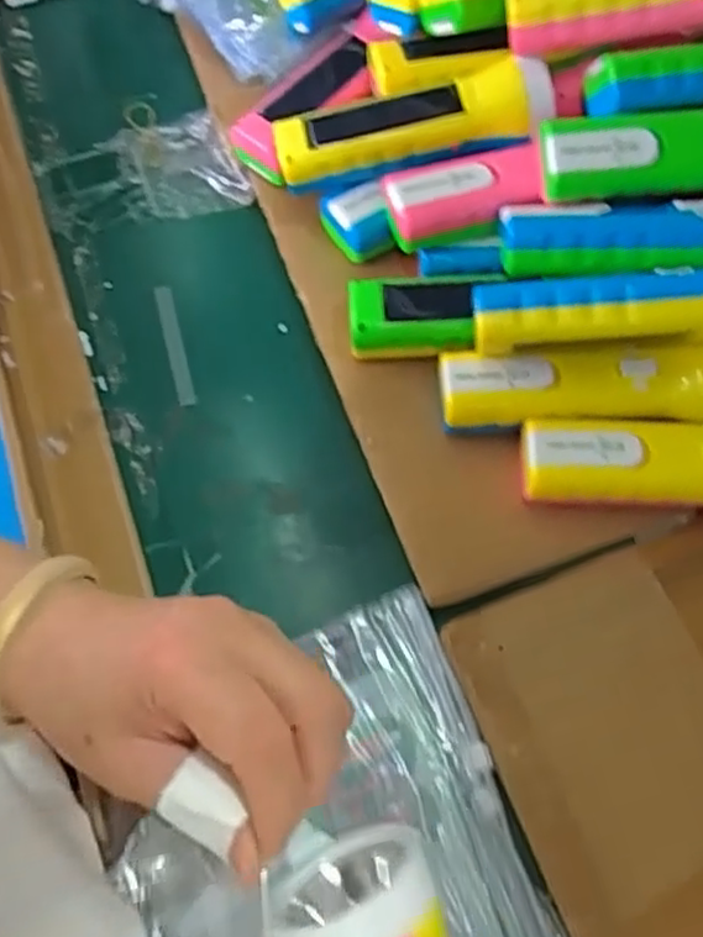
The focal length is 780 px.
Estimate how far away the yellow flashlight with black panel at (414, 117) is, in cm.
46.4
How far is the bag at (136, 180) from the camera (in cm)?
52.7
